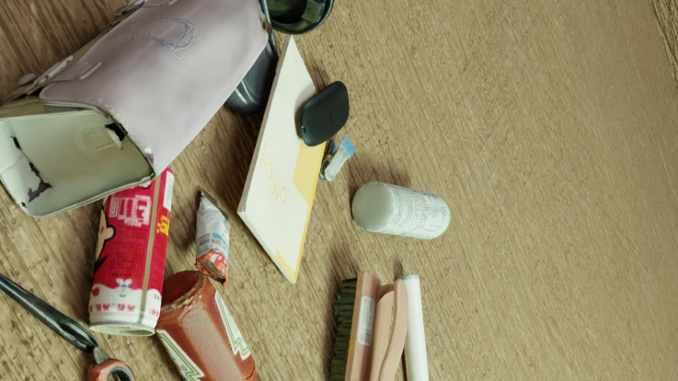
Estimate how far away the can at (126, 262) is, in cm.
65.4
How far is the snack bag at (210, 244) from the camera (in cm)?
73.8
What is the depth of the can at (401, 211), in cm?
100.7
